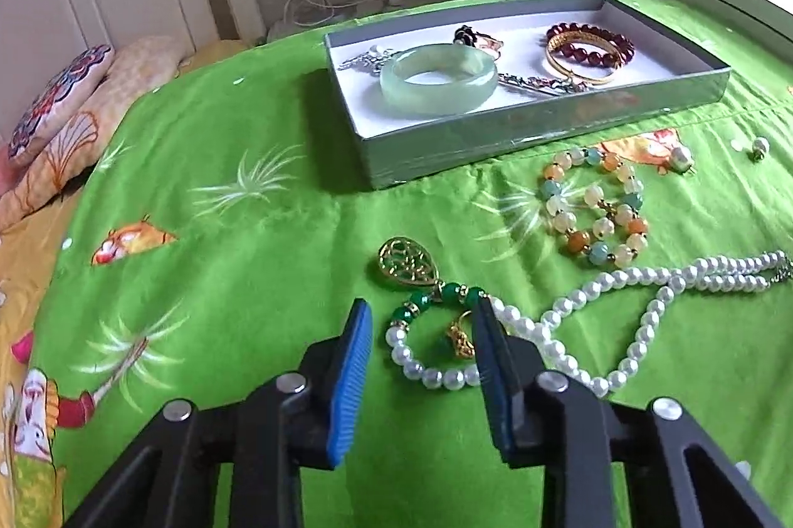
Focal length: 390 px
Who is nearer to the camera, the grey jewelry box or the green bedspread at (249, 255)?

green bedspread

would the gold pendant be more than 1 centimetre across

yep

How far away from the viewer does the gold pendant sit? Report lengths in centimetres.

15.8

